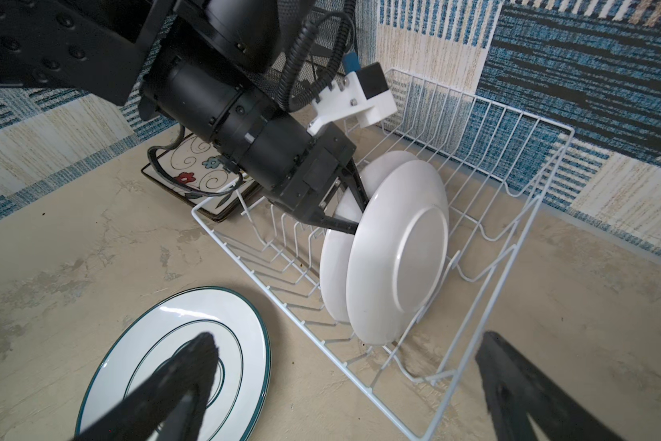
Is the separation between the round dark-rimmed plate at (235, 335) and the tool tip below 14 cm?
No
